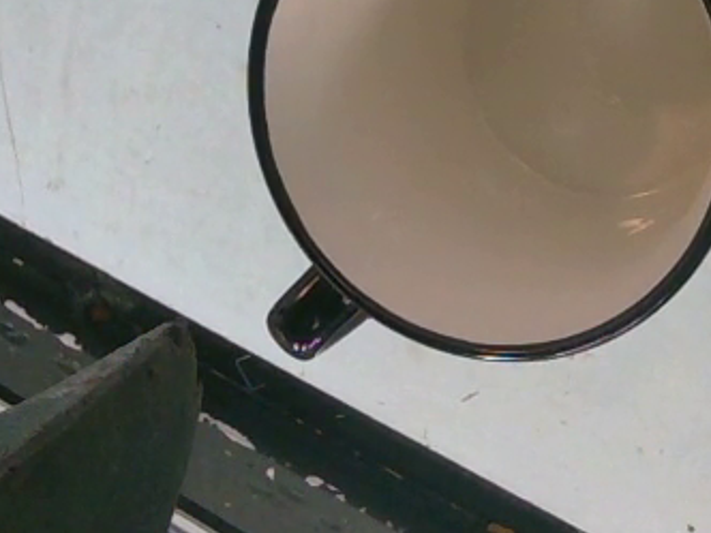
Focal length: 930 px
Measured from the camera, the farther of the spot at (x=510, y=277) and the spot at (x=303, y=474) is the spot at (x=303, y=474).
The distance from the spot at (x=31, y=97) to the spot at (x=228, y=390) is 124 millimetres.
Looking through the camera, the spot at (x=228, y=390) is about 344 millimetres away.
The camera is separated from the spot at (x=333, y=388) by 313 millimetres.
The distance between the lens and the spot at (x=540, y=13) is 232 millimetres.
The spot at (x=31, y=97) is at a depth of 337 millimetres.
